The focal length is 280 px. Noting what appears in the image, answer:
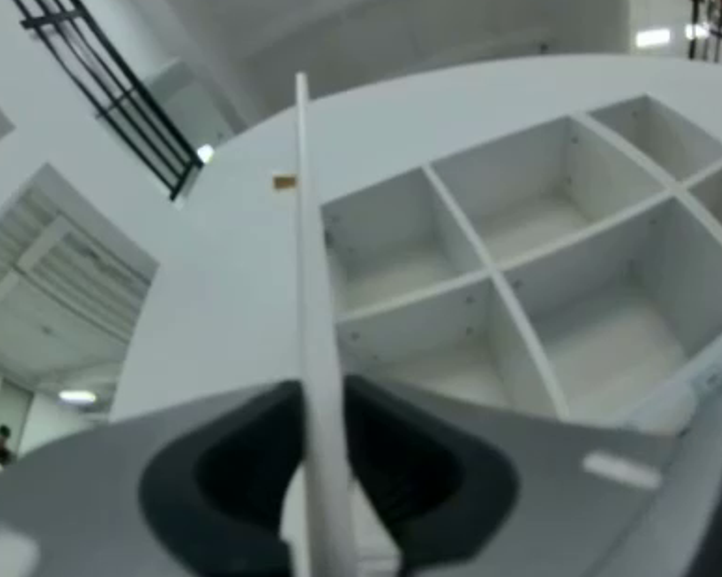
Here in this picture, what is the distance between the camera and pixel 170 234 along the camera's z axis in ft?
4.599

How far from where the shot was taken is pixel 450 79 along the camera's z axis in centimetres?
128.8

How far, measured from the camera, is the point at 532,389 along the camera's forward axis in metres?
0.358

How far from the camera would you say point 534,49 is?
3.515 meters

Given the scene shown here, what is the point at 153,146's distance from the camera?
1.570 meters

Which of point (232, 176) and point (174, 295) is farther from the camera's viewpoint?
point (232, 176)

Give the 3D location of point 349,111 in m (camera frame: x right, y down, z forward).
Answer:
(-0.042, -1.032, 1.441)

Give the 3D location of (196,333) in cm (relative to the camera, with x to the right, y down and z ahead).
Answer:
(-56.3, 17.2, 88.2)

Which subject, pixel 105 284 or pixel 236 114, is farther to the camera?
pixel 236 114

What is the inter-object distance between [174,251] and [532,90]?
6.350 feet

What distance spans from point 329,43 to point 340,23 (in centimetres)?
34.1

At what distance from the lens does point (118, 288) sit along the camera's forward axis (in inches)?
66.43

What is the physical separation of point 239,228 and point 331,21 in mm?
3846

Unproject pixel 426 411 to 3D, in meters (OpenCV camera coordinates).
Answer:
(0.020, 0.037, 0.082)

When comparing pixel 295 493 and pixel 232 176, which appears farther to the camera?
pixel 232 176

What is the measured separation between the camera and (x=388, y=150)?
107.5 centimetres

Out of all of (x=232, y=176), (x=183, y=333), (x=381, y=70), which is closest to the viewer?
(x=183, y=333)

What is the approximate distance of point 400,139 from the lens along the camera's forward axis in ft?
3.593

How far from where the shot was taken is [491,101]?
1042mm

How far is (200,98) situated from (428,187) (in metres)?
3.532

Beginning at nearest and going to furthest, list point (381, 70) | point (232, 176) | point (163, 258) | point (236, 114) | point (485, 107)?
point (485, 107)
point (163, 258)
point (232, 176)
point (236, 114)
point (381, 70)

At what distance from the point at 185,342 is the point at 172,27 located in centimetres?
348.0

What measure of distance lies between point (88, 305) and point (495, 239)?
2.856 meters
